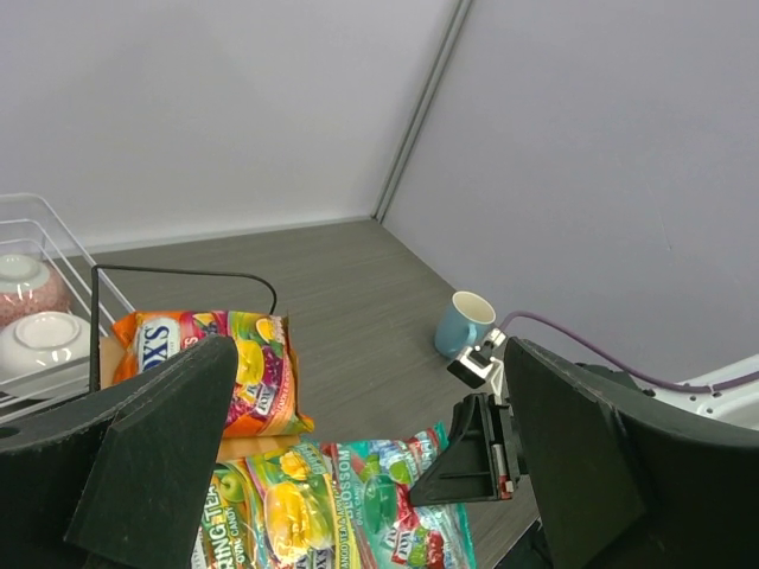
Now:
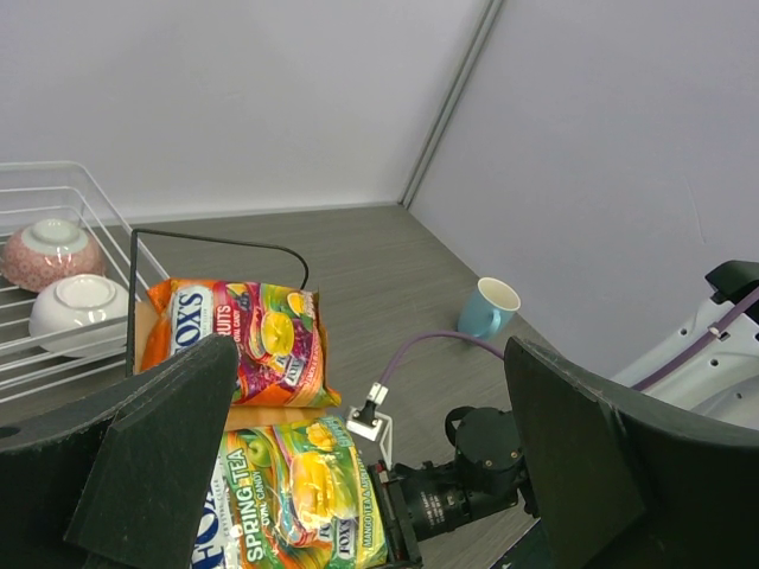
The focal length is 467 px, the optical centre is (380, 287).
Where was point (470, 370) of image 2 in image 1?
[448, 384]
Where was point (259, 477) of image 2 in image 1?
[232, 513]
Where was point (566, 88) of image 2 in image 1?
[526, 101]
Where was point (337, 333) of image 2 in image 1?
[313, 355]
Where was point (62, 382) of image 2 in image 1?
hidden
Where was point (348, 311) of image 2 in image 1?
[323, 331]
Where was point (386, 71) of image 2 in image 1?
[350, 91]
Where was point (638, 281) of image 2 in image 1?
[607, 286]
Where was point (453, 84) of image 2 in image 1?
[417, 101]
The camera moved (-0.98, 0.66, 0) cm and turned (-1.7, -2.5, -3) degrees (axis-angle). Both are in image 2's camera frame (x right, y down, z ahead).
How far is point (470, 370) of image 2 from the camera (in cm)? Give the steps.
Match in image 1: (448, 384)
Lens distortion: small
Corrected for the turn = (448, 384) rotated by (1.7, 2.5, 3) degrees = (464, 374)
Parallax in x = 464 − 470 = -6 px, too small to triangulate
Depth ≈ 78.1 cm
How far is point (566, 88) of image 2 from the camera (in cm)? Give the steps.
Match in image 1: (526, 101)
Lens distortion: small
Corrected for the turn = (526, 101) rotated by (1.7, 2.5, 3) degrees = (561, 90)
Parallax in x = 561 − 566 = -5 px, too small to triangulate
Depth ≈ 85.8 cm
